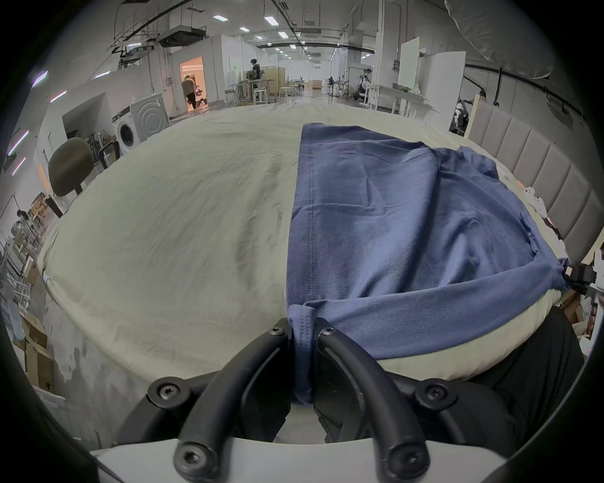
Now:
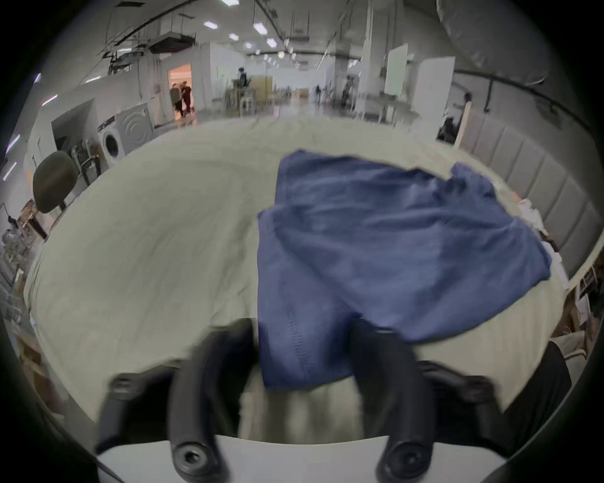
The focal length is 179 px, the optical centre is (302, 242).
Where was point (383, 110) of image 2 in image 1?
[396, 102]
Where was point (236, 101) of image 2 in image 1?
[249, 93]
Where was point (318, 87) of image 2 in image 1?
[331, 79]
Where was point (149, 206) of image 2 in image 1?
[185, 164]
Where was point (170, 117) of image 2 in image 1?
[183, 109]
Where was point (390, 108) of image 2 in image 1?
[403, 100]
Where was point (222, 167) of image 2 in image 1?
[250, 137]
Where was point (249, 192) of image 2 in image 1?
[277, 150]
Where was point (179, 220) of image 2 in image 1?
[218, 168]
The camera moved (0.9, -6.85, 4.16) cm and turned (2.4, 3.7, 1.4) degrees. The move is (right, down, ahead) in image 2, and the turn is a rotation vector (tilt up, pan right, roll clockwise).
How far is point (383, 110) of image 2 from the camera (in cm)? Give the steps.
Same point in image 1: (396, 102)
Lens distortion: too large to triangulate
Depth: about 350.7 cm
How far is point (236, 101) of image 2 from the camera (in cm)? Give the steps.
Same point in image 1: (249, 93)
Lens distortion: too large to triangulate
Depth: about 432.5 cm
